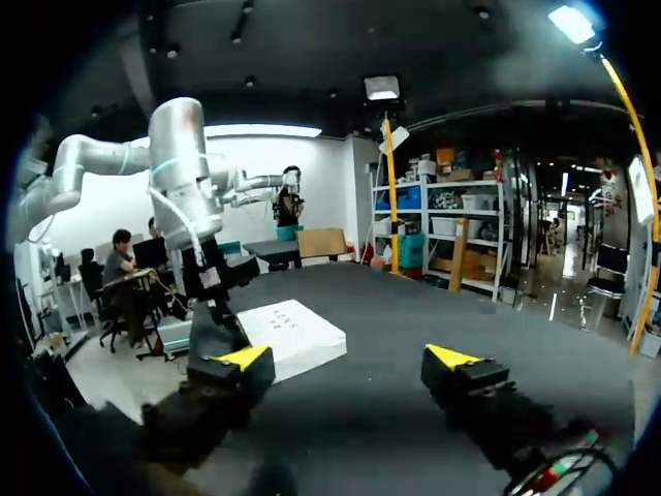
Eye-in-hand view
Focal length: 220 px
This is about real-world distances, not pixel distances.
Input: What's the straight distance from pixel (378, 248) over to pixel (256, 417)?
Output: 389.0 centimeters.
Input: how far between pixel (306, 88) and pixel (357, 349)
Output: 381.7 centimeters.
Input: In terms of depth, which comes first from the camera: pixel (263, 422) or pixel (306, 88)?
Output: Pixel (263, 422).
Input: Give the depth of pixel (256, 417) relative to the camera.
Output: 20.8 centimeters.
Input: Let me know the depth of pixel (452, 252).
Output: 294.2 centimeters.
Input: What's the depth to pixel (378, 248)?
Output: 399.7 centimeters.
